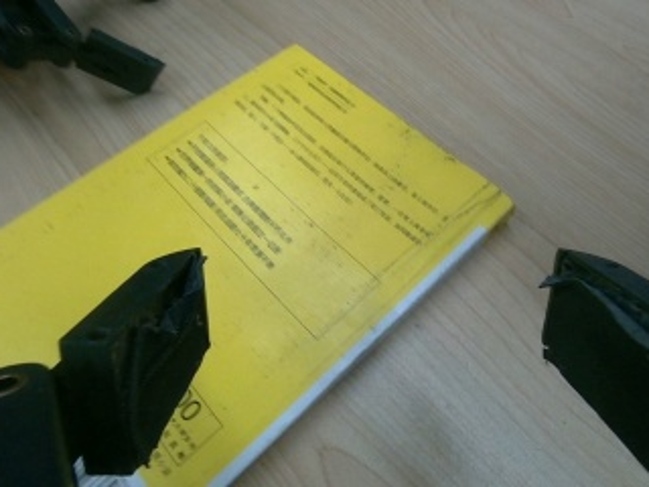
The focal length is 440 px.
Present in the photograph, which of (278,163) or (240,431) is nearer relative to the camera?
(240,431)

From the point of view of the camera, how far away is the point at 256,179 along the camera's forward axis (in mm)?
198

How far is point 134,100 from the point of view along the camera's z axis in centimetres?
25.0

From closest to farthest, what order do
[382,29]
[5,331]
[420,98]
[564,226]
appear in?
[5,331], [564,226], [420,98], [382,29]

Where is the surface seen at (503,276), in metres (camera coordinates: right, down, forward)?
(0.077, 0.014, 0.186)

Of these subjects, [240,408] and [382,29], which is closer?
[240,408]

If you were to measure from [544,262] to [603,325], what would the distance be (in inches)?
4.93

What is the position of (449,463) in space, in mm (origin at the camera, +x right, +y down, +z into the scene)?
(44, 77, 152)

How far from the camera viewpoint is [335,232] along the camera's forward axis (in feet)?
0.600

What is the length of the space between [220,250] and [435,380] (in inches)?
3.93

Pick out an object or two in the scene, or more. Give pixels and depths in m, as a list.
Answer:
- yellow book (213, 234): 0.186 m

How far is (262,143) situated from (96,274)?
92 mm

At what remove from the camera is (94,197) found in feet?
0.656

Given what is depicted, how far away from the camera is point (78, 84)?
260 mm

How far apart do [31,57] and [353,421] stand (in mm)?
225

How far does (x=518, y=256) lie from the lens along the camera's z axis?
0.626 ft

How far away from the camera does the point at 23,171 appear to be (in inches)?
8.97

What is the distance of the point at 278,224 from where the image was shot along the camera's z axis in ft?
0.612
